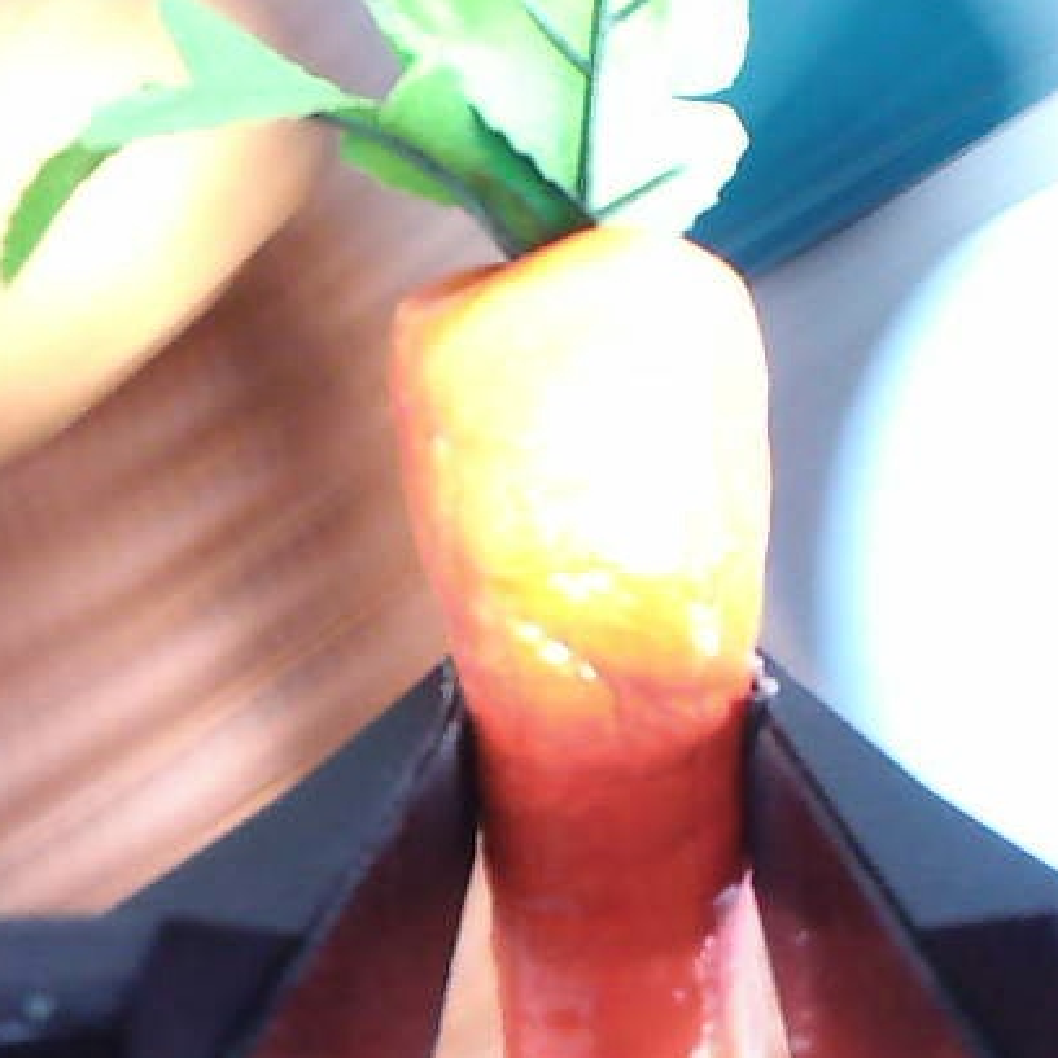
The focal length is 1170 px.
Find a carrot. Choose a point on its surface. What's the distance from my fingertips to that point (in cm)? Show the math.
Where the fingertips would meet: at (607, 688), depth ≈ 13.3 cm
Carrot: at (579, 385), depth ≈ 10.0 cm
Forward = object depth - fingertip depth = 10.0 - 13.3 = -3.3 cm
Right of the fingertips ≈ -0.2 cm
Down from the fingertips ≈ -3.2 cm
Distance = √(forward² + right² + down²) = √((-3.3)² + (-0.2)² + (-3.2)²) = 4.6 cm
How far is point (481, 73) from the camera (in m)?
0.103
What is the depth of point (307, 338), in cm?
24.2
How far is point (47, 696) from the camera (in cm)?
23.3
